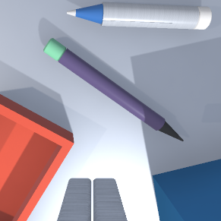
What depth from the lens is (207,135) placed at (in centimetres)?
20.6

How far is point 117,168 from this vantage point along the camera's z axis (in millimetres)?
199

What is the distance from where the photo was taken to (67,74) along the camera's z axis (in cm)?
17.5

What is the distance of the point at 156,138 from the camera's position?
0.20 meters

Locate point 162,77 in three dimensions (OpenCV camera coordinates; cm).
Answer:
(3.7, -2.4, 18.8)

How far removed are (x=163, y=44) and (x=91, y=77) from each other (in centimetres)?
5.7

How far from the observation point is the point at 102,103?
18.4 centimetres

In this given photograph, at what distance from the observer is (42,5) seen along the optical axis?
0.16 m

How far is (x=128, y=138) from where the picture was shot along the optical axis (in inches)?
7.66

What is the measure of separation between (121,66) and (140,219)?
0.413 ft

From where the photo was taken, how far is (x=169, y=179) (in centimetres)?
19.7

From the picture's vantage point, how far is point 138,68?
0.601 ft

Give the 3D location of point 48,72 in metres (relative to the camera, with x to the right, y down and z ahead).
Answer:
(-0.042, -0.026, 0.172)

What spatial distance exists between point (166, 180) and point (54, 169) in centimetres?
8.5

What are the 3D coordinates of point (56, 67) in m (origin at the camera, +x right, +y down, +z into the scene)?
(-0.037, -0.029, 0.172)
